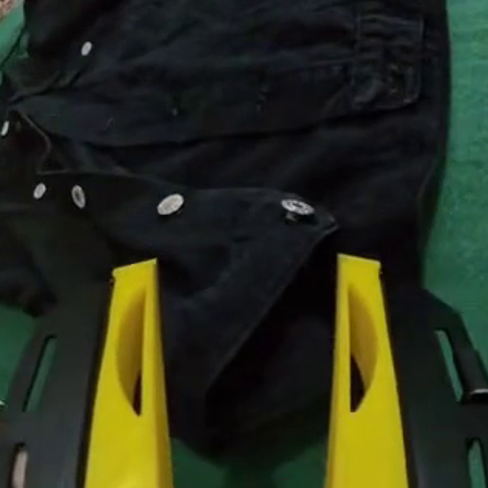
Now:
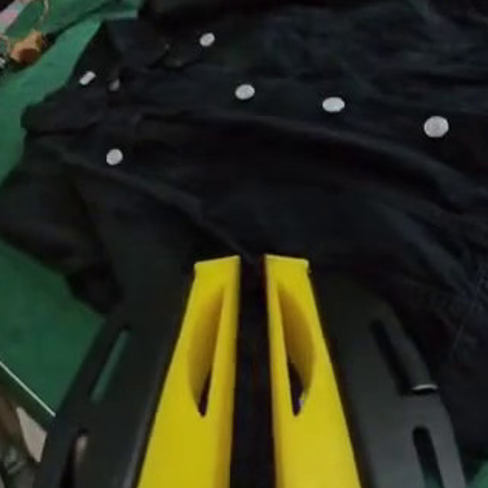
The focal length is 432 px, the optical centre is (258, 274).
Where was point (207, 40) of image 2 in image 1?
[87, 49]
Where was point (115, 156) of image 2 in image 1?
[40, 190]
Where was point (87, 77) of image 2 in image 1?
[5, 128]
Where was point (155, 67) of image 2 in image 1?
[49, 93]
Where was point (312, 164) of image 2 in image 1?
[184, 118]
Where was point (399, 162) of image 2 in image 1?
[261, 84]
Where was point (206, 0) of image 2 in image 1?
[71, 15]
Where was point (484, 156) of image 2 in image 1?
[330, 35]
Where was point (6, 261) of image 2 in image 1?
out of view
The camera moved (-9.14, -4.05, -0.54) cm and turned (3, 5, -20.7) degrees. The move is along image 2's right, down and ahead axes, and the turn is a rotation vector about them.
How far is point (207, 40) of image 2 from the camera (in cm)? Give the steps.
In image 1: (87, 49)
Lens distortion: too large to triangulate
Estimated depth ≈ 51.1 cm
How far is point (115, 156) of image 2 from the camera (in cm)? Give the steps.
In image 1: (40, 190)
Lens distortion: too large to triangulate
Estimated depth ≈ 46.3 cm
